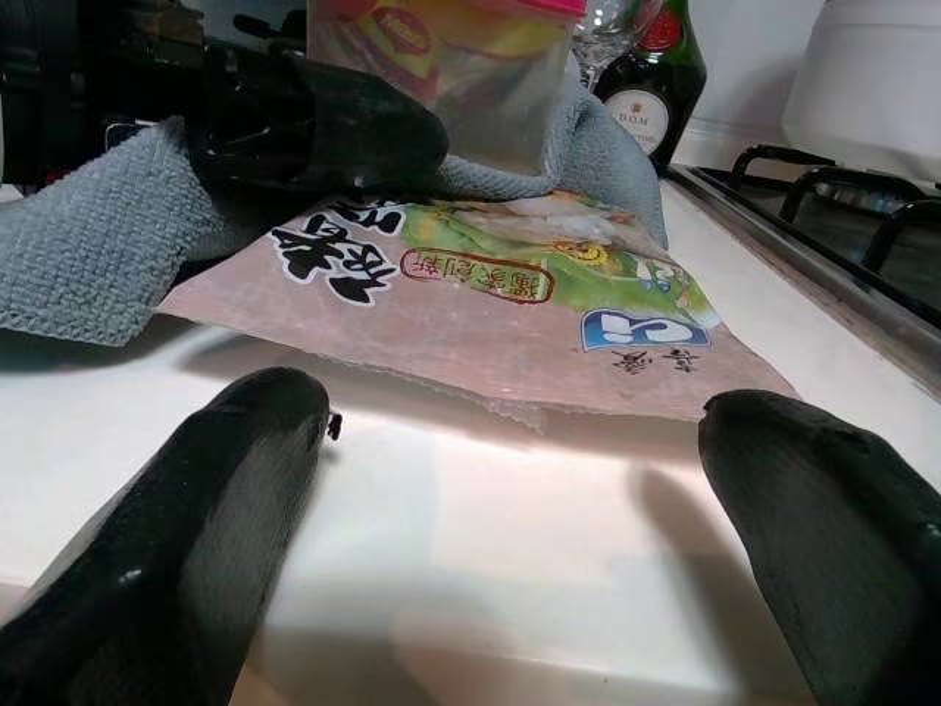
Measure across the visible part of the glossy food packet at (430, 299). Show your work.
Real size ≈ 13.0 cm
Endpoints: (176, 289), (717, 312)
Apparent size = √((717 − 176)² + (312 − 289)²) = 541 px
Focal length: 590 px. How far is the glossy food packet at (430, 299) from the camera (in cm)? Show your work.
Depth = focal length × real size / apparent size = 590 × 13.0 / 541 = 14.2 cm
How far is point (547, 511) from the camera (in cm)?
10.5
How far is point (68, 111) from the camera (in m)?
0.129
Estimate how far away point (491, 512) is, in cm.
10.4
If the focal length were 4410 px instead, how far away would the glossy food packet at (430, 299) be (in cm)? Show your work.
Depth = focal length × real size / apparent size = 4410 × 13.0 / 541 = 106.0 cm
